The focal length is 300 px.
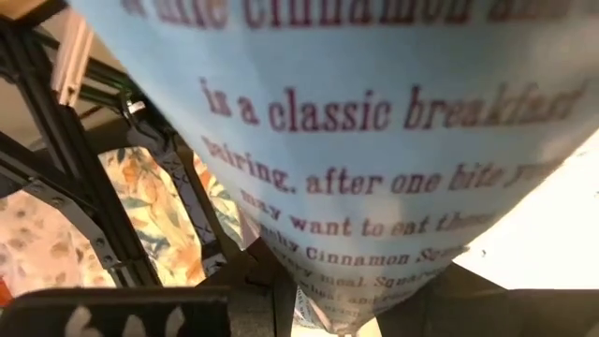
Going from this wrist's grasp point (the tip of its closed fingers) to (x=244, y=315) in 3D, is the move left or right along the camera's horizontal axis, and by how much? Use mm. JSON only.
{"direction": "left", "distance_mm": 18}

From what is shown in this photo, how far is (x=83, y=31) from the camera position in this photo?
329 millimetres

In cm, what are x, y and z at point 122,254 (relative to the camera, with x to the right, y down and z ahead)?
(-19.3, 8.9, 32.2)

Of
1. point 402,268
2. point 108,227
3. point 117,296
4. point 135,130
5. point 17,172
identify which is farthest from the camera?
point 135,130

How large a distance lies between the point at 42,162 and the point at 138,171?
1.534 metres

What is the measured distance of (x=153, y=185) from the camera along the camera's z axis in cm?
168.6

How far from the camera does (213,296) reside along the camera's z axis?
36mm

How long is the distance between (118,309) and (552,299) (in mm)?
52

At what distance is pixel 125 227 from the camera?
1.098ft

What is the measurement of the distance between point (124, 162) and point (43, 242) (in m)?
0.714

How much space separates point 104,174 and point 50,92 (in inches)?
4.04

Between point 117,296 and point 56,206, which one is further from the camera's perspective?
point 56,206

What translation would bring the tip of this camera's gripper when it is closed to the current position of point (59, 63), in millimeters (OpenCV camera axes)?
(-275, -137, 217)

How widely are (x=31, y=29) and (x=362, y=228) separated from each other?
45.9 centimetres

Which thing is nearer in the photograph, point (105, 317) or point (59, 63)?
point (105, 317)

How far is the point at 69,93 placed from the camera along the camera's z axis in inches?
13.31

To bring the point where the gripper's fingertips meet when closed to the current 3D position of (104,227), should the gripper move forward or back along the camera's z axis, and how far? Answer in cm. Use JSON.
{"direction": "forward", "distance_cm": 20.4}

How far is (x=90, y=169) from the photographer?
32.4 centimetres

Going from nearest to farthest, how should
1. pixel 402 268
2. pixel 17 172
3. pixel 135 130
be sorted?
pixel 402 268
pixel 17 172
pixel 135 130

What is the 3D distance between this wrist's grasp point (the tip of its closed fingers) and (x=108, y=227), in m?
0.301

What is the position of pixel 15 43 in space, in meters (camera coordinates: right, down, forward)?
(-0.304, -0.136, 0.319)

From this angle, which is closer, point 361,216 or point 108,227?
point 361,216

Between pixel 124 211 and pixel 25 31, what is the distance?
0.225 meters

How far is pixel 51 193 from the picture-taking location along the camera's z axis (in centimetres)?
28.4

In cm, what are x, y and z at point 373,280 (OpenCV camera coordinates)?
(1.4, 2.2, 6.0)

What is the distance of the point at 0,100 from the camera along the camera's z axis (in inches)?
12.70

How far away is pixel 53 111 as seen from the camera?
31.7cm
